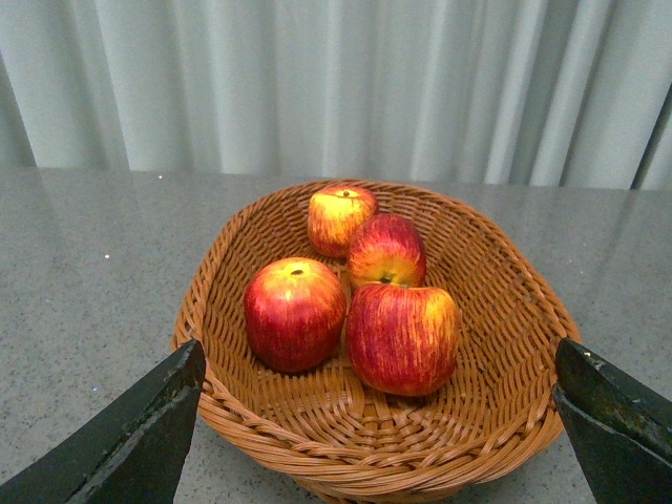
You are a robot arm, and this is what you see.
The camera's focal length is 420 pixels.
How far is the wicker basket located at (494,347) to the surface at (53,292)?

Close to 0.377 metres.

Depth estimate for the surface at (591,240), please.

It's 0.498 metres away.

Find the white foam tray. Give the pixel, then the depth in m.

This photo doesn't show any white foam tray.

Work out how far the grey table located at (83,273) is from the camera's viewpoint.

Estimated at 0.405 metres.

